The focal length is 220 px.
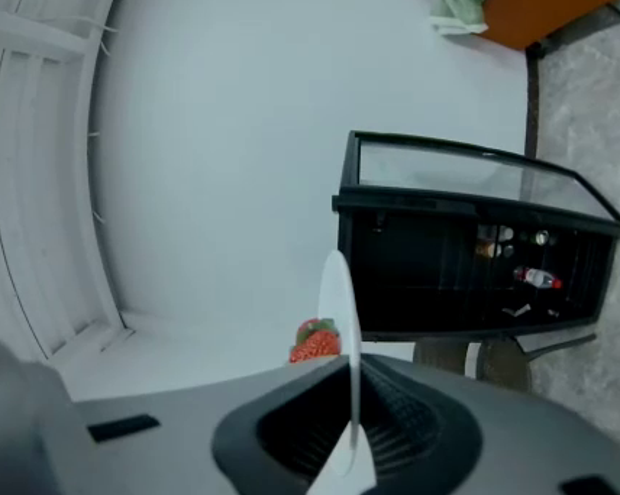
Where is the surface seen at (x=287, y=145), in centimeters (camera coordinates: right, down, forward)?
(-11.3, -46.1, 95.1)

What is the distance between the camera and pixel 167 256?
1.249 meters

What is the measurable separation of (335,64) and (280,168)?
542 mm

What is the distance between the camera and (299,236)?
1.071 m

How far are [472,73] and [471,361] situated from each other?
4.676 ft

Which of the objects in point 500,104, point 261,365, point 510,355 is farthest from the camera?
point 261,365

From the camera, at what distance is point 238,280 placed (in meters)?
1.204

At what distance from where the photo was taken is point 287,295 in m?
1.182

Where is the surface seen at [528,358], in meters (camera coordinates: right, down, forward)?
(0.721, 0.398, 0.470)

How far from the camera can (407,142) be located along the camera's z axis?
61.5cm

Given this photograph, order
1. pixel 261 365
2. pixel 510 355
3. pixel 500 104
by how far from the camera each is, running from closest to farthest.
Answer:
pixel 510 355 → pixel 500 104 → pixel 261 365

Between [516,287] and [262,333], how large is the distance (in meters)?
1.345

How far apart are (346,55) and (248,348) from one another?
1693 millimetres

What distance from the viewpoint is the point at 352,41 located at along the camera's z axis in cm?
75.4

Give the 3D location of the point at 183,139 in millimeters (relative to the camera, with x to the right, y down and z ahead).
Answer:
(-672, -541, 1023)

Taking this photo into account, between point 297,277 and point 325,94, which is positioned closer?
point 325,94

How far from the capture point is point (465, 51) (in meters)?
0.651

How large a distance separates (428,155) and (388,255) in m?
0.382

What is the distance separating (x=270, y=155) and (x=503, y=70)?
125.9 cm

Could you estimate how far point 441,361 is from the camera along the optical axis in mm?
848

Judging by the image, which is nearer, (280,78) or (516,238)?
(516,238)

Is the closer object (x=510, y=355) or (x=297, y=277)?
(x=510, y=355)

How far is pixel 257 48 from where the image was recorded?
2.730 feet
